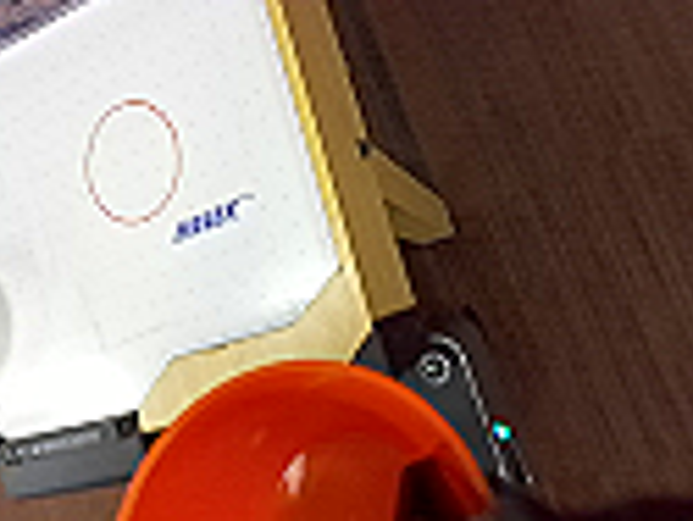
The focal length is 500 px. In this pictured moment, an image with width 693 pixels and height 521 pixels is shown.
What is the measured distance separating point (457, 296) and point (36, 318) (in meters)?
0.84

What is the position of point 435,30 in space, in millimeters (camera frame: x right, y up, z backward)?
(207, 538, -1158)

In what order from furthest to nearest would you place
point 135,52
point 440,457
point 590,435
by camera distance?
point 590,435
point 135,52
point 440,457

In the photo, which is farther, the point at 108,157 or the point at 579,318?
the point at 579,318

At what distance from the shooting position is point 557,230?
1061mm

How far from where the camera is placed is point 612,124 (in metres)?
1.01

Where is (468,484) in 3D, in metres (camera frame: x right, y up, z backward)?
(0.031, -0.057, -0.126)

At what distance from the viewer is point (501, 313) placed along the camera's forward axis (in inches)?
43.90

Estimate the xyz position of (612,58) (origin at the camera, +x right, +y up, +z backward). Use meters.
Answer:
(0.550, 0.419, -1.007)

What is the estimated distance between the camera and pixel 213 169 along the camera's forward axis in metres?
0.47

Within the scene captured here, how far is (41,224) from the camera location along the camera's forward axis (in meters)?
0.57

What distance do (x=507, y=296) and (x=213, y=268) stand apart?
0.80m

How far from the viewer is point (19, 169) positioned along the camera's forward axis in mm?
578

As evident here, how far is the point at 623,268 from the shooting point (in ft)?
3.31

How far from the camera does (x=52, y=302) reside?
0.57 metres

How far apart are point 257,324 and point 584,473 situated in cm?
92.5

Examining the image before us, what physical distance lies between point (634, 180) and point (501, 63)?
0.38 metres

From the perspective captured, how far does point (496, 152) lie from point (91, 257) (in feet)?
2.84

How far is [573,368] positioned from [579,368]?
0.01 m

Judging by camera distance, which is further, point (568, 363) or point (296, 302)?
point (568, 363)

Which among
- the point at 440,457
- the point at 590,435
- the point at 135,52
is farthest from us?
the point at 590,435

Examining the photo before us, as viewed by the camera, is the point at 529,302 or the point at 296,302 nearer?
the point at 296,302

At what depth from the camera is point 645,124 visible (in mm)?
986
